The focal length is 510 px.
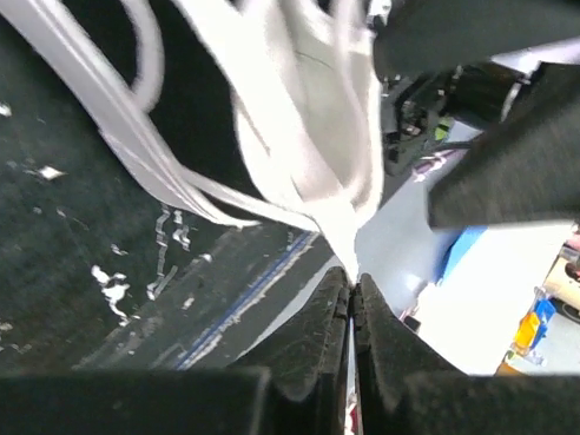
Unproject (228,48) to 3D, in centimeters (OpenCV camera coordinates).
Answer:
(-1.2, -3.4, 10.6)

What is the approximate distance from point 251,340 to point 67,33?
28.5 cm

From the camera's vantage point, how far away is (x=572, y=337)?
2.662 metres

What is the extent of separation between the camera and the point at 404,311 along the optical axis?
798mm

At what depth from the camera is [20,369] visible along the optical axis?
0.720 feet

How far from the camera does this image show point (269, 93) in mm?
110

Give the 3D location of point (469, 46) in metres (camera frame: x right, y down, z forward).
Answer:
(0.050, -0.047, 0.134)

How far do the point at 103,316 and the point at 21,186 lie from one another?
0.083m

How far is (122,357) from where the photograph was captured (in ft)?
0.891

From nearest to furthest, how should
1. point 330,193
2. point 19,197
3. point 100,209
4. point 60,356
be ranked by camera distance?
point 330,193, point 19,197, point 100,209, point 60,356

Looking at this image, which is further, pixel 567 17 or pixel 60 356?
pixel 60 356

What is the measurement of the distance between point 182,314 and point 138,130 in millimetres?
158

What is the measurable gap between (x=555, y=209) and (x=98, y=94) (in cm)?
12.8

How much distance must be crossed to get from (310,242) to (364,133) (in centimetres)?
20.7

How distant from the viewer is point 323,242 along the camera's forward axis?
401 mm

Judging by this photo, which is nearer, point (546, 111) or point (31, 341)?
point (546, 111)

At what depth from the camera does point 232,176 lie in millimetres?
166

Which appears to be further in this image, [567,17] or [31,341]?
[31,341]

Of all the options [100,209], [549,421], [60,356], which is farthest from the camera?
[60,356]

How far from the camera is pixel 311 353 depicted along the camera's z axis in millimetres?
82

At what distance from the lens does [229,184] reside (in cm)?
16.8

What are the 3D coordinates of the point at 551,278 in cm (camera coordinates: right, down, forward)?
(149.9, 35.4, 276.0)
